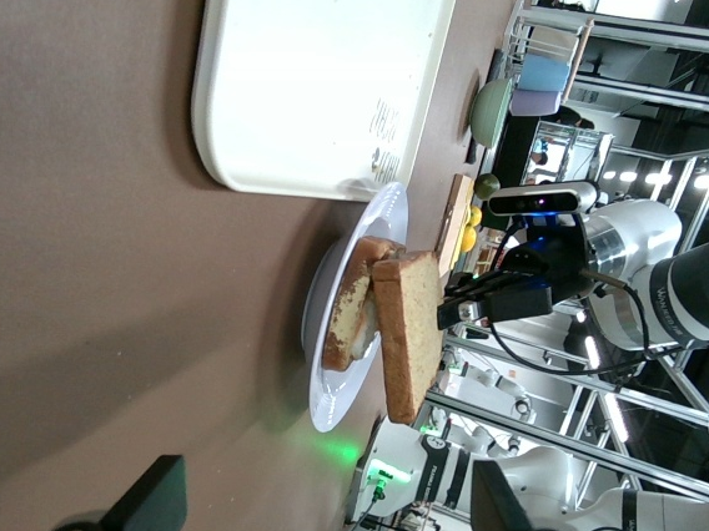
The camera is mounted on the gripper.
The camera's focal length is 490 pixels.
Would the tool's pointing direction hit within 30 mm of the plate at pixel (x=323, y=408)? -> no
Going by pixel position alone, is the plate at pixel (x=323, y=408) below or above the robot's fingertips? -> above
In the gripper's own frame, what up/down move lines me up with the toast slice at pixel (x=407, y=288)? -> 55 mm up
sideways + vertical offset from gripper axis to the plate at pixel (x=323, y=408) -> 19 mm left and 44 mm down
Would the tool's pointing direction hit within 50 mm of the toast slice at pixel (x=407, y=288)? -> no
